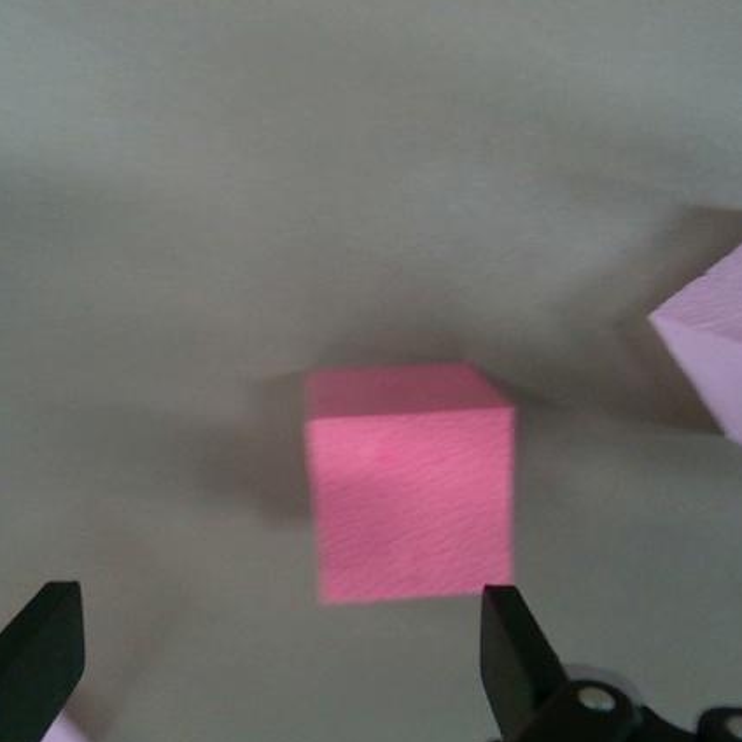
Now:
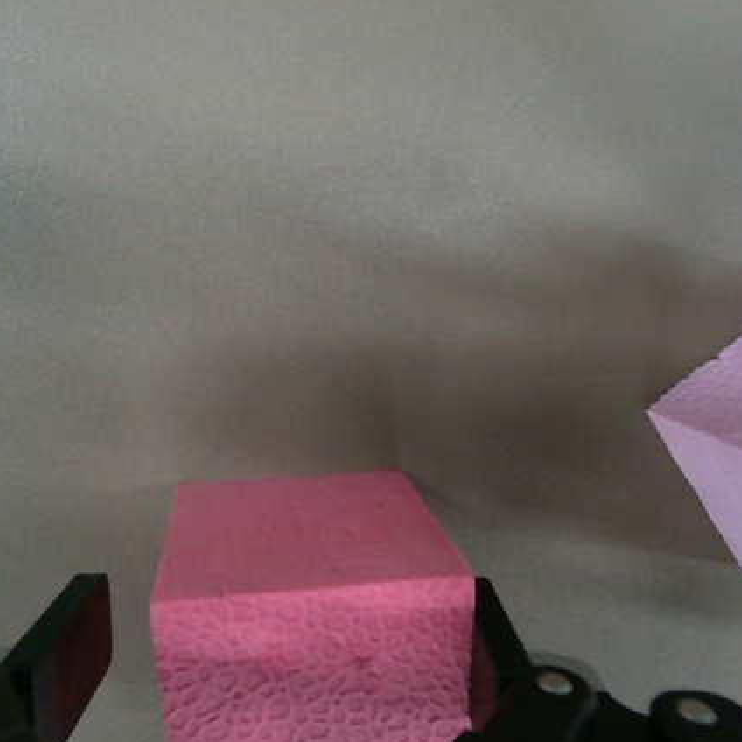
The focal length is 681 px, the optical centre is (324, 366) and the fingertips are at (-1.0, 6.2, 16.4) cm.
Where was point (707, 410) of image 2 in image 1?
[689, 310]
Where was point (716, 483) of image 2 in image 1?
[697, 366]
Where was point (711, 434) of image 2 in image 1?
[688, 327]
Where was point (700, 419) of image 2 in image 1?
[683, 317]
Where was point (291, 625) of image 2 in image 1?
[393, 437]
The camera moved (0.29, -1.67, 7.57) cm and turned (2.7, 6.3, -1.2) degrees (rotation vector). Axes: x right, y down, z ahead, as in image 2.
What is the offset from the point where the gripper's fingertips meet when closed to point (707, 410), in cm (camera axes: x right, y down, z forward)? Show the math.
In image 1: (689, 310)
Lens distortion: small
Corrected for the turn = (689, 310) rotated by (-2.7, -6.3, 1.2) degrees = (598, 351)
Disparity in x = 598 − 707 = -109 px
Pixels from centre = 598 − 324 = 274 px
Depth = (focal length × move right − pixels from centre × move ahead) / disparity = (681 × 0.29 − 274 × 7.57) / (-109) = (197.49 − 2074.18) / (-109) = -1876.69 / (-109) = 17.2 cm
Right of the camera = (x − centre x) × depth / focal length = (707 − 324) × 17.2 / 681 = 9.7 cm
Down from the camera = (y − centre y) × depth / focal length = (410 − 366) × 17.2 / 681 = 1.1 cm
From the fingertips = (right, down, depth) − fingertips = (9.7, 1.1, 17.2) − (-1.0, 6.2, 16.4) = (10.7, -5.1, 0.8) cm
Between the fingers? no
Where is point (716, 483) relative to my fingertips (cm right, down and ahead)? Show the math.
In image 1: (697, 366)
Lens distortion: small
Corrected for the turn = (697, 366) rotated by (-2.7, -6.3, 1.2) degrees = (605, 404)
Disparity in x = 605 − 716 = -111 px
Pixels from centre = 605 − 324 = 281 px
Depth = (focal length × move right − pixels from centre × move ahead) / disparity = (681 × 0.29 − 281 × 7.57) / (-111) = (197.49 − 2127.17) / (-111) = -1929.68 / (-111) = 17.4 cm
Right of the camera = (x − centre x) × depth / focal length = (716 − 324) × 17.4 / 681 = 10.0 cm
Down from the camera = (y − centre y) × depth / focal length = (483 − 366) × 17.4 / 681 = 3.0 cm
From the fingertips = (right, down, depth) − fingertips = (10.0, 3.0, 17.4) − (-1.0, 6.2, 16.4) = (11.0, -3.2, 1.0) cm
Between the fingers? no
